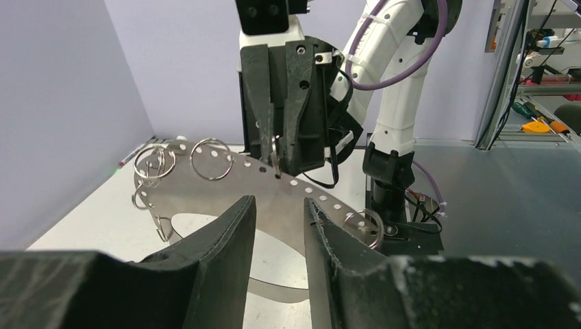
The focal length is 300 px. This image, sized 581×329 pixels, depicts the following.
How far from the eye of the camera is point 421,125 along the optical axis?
0.825 meters

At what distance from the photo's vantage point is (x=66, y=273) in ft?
0.106

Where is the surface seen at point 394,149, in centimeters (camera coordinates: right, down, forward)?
(18.3, -3.2, 51.1)

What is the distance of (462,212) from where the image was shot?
0.599 metres

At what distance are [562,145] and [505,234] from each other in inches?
16.38

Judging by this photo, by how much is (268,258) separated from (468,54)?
2.155ft

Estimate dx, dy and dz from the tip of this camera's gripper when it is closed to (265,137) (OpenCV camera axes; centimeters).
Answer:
(-1.0, -3.6, 3.8)

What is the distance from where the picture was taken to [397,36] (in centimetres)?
38.2

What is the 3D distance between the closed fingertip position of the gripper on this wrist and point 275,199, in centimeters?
1.7

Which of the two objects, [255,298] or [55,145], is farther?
[55,145]

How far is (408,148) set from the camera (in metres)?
0.522

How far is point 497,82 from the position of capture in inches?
27.15

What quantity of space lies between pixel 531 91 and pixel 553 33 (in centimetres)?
21.7

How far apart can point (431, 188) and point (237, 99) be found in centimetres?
59.7

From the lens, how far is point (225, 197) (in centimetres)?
16.7

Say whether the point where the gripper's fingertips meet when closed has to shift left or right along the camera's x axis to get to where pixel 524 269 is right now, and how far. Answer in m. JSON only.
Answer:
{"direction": "right", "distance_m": 0.031}

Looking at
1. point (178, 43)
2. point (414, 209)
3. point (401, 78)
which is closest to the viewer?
point (401, 78)

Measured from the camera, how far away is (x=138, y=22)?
2.782 feet

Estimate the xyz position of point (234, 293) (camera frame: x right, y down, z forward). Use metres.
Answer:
(-0.017, 0.040, 0.095)

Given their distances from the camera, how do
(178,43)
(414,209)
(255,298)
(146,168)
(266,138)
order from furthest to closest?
(178,43) > (414,209) > (255,298) > (266,138) > (146,168)

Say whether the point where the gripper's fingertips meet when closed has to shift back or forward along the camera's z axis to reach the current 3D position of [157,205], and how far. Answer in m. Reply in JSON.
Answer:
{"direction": "forward", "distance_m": 0.021}

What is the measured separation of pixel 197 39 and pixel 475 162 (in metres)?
0.811

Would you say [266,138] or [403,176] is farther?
[403,176]

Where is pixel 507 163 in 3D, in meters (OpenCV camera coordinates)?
(0.535, -0.012, 0.717)

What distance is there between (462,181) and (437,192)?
0.269 ft

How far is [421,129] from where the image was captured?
0.829 metres

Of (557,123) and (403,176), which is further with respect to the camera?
(557,123)
